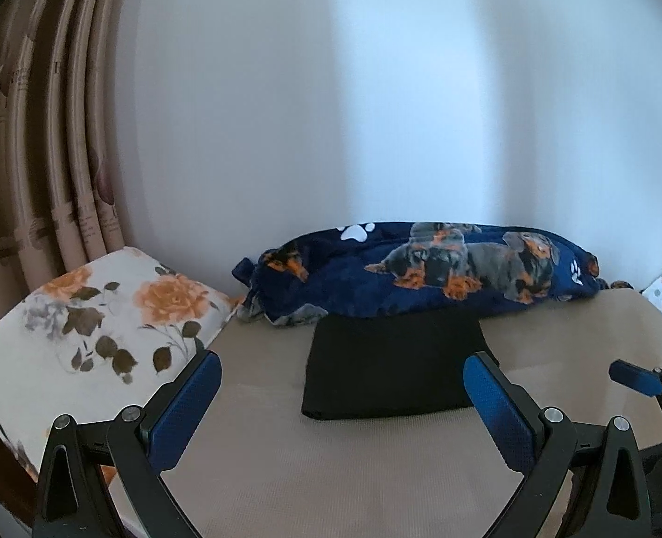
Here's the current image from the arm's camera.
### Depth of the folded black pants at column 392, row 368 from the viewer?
Approx. 0.411 meters

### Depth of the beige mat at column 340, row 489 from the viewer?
Approx. 0.264 meters

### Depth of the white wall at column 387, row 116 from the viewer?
Approx. 0.572 meters

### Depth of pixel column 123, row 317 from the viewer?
Approx. 0.453 meters

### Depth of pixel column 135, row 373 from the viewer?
Approx. 0.389 meters

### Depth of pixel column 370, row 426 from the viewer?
Approx. 0.350 meters

